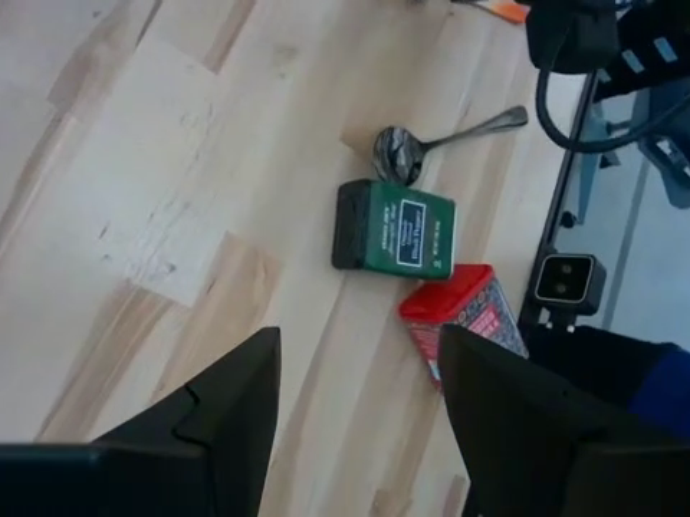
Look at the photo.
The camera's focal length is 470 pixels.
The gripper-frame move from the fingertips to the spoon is 0.04 m right, 0.02 m up and 0.23 m forward.
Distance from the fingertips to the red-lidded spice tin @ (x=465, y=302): 0.22 m.
